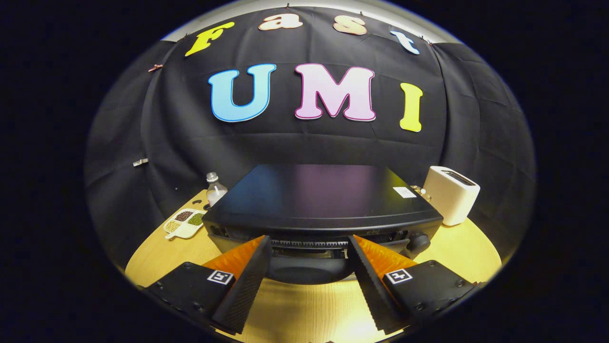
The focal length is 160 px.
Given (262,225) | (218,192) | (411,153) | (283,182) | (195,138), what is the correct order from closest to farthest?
(262,225), (283,182), (218,192), (195,138), (411,153)

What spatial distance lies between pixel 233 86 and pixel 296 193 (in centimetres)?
65.6

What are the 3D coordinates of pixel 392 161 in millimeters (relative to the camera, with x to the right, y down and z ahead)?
(421, -96, 705)

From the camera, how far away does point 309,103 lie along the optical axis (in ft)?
1.926

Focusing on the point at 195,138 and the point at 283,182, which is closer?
the point at 283,182

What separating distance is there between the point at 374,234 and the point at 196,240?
42.4cm

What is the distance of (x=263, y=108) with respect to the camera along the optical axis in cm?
58.4

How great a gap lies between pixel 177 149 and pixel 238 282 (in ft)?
2.799

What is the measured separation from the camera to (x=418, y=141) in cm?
67.1

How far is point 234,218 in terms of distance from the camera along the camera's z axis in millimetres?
167

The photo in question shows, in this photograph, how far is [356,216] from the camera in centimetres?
17.1

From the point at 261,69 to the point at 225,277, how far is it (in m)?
0.770

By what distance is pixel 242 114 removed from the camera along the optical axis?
585mm

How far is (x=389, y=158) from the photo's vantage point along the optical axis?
0.697 metres

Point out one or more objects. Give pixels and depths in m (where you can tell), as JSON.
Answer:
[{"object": "small clear bottle", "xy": [215, 188]}, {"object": "dark rounded bulge", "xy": [304, 272]}, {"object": "black toaster oven", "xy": [323, 195], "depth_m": 0.220}, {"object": "white pop-up toaster", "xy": [451, 194]}, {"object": "control knob", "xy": [418, 243], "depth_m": 0.152}]

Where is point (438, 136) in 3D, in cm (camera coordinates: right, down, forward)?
(78.1, -28.9, 66.3)

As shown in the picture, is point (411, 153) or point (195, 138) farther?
point (411, 153)

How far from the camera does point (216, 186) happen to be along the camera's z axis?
34.5cm
